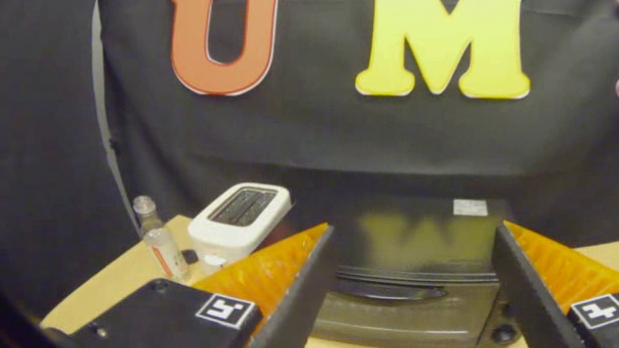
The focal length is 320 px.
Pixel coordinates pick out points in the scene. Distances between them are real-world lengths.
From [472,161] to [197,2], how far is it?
768mm

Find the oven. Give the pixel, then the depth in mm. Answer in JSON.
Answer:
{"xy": [411, 286], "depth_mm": 305}

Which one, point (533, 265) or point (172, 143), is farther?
point (172, 143)

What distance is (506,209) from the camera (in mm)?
416

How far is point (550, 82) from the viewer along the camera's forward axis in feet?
1.603

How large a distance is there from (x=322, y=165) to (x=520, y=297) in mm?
601

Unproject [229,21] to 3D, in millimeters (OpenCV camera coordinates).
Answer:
(-211, -373, 652)

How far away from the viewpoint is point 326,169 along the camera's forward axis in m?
0.687

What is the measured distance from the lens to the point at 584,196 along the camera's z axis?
1.759 feet

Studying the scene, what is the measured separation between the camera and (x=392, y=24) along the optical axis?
0.561 metres

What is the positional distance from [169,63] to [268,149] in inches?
14.45

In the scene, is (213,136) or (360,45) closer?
(360,45)

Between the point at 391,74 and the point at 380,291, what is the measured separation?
0.472 metres

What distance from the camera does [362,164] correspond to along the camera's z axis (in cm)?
66.5

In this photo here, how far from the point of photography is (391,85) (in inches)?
23.69

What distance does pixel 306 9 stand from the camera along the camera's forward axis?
1.958 ft

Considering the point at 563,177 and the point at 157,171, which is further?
the point at 157,171

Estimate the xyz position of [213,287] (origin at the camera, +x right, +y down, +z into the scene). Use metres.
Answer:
(-0.039, 0.049, 0.109)
